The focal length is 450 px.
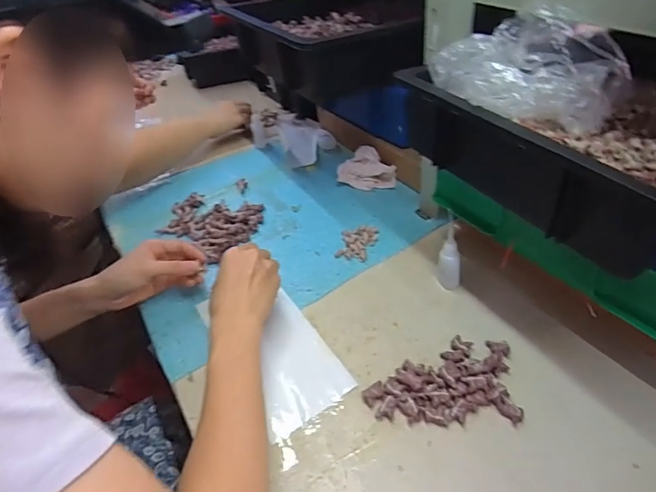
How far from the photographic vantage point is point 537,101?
383 millimetres

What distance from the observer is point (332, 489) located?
402 mm

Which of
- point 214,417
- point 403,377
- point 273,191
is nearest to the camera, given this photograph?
point 214,417

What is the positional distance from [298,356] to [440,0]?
43.2cm

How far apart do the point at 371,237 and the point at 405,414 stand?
267 mm

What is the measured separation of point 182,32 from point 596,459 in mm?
554

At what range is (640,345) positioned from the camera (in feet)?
1.591

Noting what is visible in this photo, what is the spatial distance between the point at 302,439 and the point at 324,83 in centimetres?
44.3

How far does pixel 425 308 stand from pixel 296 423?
0.656ft

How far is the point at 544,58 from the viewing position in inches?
16.13

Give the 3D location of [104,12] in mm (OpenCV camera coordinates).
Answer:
(-172, -183, 350)

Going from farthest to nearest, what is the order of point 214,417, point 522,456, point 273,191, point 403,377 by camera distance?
point 273,191 > point 403,377 > point 522,456 > point 214,417

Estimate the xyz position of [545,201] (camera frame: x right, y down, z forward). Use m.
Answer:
(0.184, -0.038, 0.360)

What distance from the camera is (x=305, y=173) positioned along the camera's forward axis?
807 millimetres

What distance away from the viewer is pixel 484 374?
1.482 feet

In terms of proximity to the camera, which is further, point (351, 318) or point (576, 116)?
point (351, 318)

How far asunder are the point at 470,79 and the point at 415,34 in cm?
19.5

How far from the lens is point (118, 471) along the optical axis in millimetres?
273

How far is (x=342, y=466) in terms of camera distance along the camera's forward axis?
1.368ft

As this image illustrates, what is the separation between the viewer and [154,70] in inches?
51.94

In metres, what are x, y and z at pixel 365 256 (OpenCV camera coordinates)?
(0.054, 0.012, 0.619)

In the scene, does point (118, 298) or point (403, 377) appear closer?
point (403, 377)

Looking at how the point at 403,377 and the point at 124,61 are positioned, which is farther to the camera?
the point at 403,377
